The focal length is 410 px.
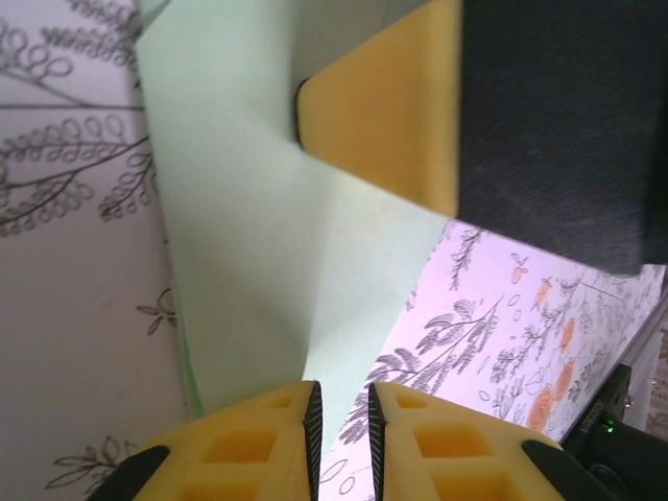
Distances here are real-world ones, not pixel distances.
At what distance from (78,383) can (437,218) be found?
0.354 feet

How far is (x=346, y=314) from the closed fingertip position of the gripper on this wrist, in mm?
26

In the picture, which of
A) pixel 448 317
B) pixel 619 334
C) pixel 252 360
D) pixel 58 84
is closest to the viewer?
pixel 58 84

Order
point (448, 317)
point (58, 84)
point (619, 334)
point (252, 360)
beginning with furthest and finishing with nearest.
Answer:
point (619, 334)
point (448, 317)
point (252, 360)
point (58, 84)

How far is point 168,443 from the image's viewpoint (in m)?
0.07

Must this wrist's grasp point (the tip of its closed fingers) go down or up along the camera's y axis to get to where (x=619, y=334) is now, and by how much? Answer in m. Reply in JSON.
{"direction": "down", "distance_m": 0.042}

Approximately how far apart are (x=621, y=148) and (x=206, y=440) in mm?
79

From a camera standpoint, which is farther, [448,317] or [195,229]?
[448,317]

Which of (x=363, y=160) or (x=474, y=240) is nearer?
(x=363, y=160)

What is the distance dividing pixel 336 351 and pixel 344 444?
1.34 inches

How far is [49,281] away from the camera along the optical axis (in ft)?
0.21

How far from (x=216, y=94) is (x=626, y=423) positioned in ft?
1.84

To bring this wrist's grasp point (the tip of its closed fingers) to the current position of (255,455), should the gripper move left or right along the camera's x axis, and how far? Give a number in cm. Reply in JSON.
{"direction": "left", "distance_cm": 1.7}

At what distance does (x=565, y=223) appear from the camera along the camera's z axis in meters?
0.07

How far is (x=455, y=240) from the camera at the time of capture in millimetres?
147

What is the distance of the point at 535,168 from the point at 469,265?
9.7cm

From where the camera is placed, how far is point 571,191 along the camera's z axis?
64 mm

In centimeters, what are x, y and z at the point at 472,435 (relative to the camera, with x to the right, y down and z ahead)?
(2.3, 3.1, 6.8)

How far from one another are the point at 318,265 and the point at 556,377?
0.758ft

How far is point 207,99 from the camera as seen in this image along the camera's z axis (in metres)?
0.08

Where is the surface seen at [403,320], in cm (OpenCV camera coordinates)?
(2.2, 2.3, 13.4)

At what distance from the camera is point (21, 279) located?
0.206 feet

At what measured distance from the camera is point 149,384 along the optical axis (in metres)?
0.08

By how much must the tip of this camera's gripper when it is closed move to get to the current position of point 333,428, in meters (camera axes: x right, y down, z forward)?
(-0.003, 0.018, 0.027)

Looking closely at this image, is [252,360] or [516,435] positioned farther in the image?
[252,360]

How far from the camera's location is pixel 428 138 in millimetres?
66

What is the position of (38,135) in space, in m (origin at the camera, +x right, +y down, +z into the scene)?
(-0.045, -0.018, 0.061)
